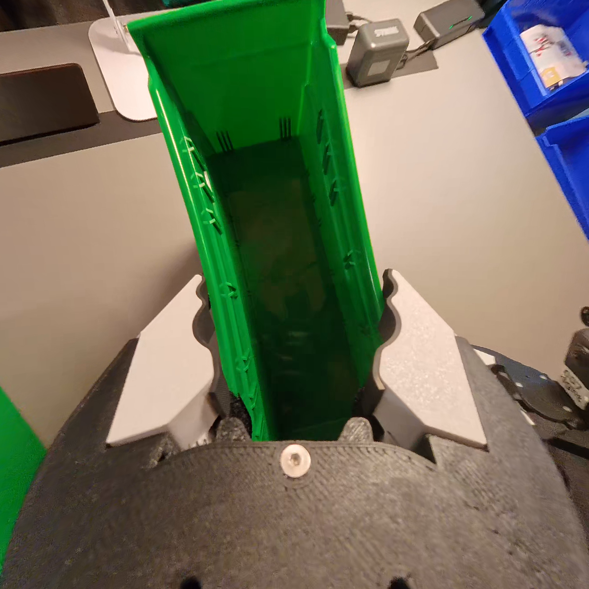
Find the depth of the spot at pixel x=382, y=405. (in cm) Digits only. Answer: 6.8
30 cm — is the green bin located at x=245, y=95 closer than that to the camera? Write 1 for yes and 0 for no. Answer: 1
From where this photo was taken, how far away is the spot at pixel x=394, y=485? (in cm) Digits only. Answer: 4.7
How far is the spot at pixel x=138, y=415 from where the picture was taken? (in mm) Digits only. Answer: 62
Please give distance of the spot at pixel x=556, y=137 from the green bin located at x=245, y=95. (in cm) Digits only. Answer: 67.4
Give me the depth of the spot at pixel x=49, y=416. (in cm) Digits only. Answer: 28.5
